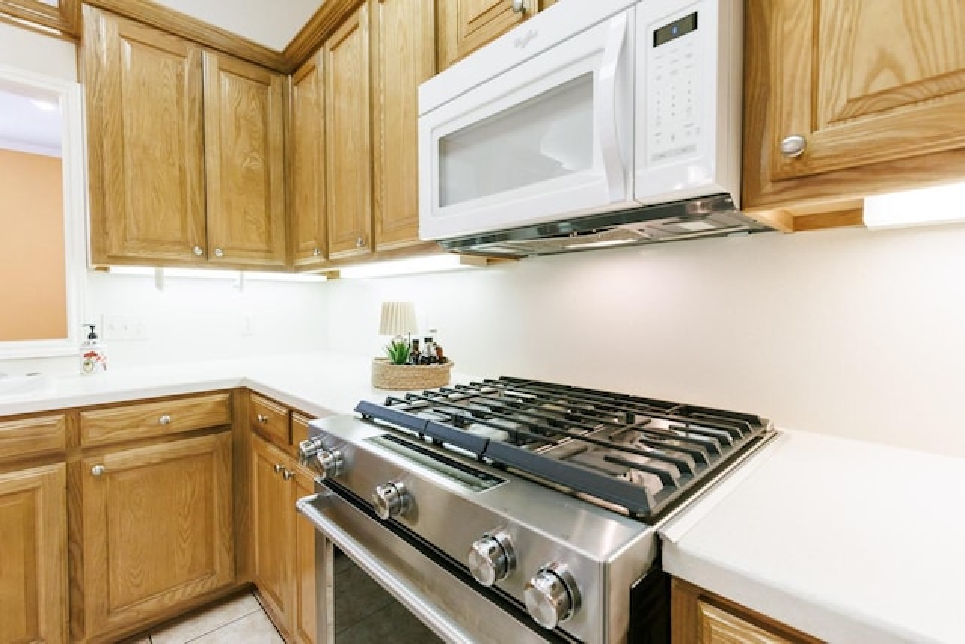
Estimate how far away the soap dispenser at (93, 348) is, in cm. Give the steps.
Edges: (92, 323), (92, 374)
Physical span ~ 20.9 cm
Apparent span = 374 - 323 = 51 px
Focal length ~ 450 px
Depth = focal length * physical span / apparent span = 450 * 20.9 / 51 = 184.4 cm
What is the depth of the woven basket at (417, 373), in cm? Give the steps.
Edges: (371, 373), (451, 378)
Physical span ~ 25.9 cm
Apparent span = sqrt((451 - 371)**2 + (378 - 373)**2) = 80 px
Depth = focal length * physical span / apparent span = 450 * 25.9 / 80 = 145.7 cm
